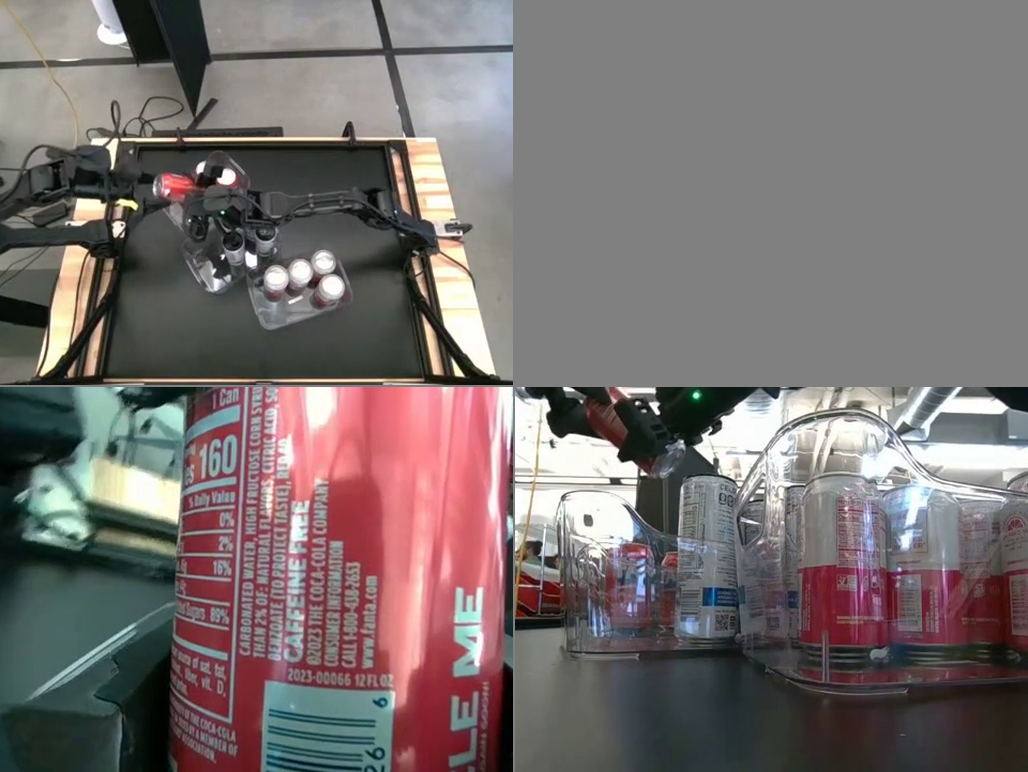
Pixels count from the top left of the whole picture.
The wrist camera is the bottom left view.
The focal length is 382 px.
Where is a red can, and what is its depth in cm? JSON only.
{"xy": [354, 561], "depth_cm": 5.7}
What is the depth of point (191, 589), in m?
0.07
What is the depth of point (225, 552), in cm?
6.3
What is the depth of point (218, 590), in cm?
6.3
